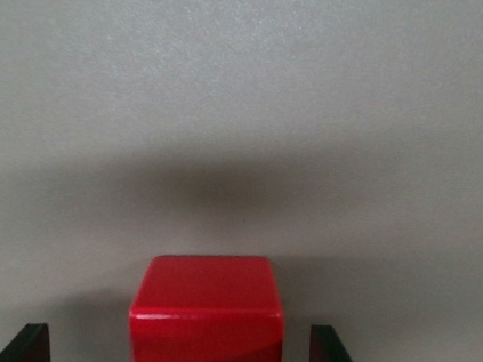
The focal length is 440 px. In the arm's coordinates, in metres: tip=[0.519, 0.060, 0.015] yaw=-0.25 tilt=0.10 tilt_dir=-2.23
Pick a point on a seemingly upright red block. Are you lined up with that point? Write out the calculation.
Seemingly upright red block: at (206, 345)
Spot straight below the gripper: (181, 335)
Offset right in the image ≈ 0.011 m
Offset up in the image ≈ 0.013 m, ignoring height (the point only appears below the landing spot because of the viewpoint)
Image right, in the arm's axes = (cos(yaw), sin(yaw)) = (cos(-0.25), sin(-0.25)) = (0.969, -0.247)
Image up, in the arm's axes = (-sin(yaw), cos(yaw)) = (0.247, 0.969)
Move = offset right × image right + offset up × image up = 0.011 × (0.969, -0.247) + 0.013 × (0.247, 0.969) = (0.014, 0.010) m
Target = tip + move = (0.519, 0.060) + (0.014, 0.010) = (0.533, 0.070) m
Length of the move = √(0.014² + 0.010²) = 0.017 m
Lined up (within 0.02 m)? 0.017 < 0.02, so yes
